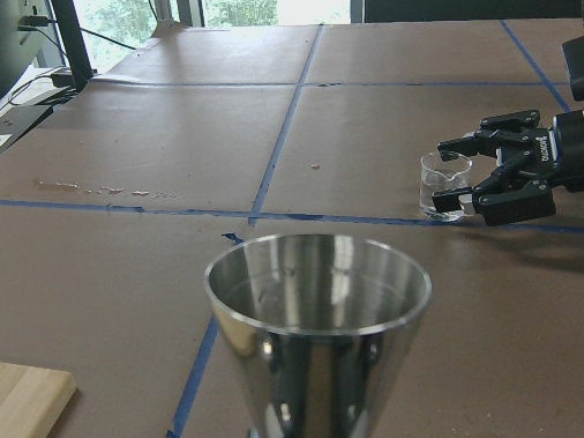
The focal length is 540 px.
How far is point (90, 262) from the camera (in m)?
0.538
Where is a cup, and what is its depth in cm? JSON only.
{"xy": [448, 177], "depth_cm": 53.5}
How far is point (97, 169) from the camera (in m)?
0.710
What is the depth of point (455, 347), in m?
0.413
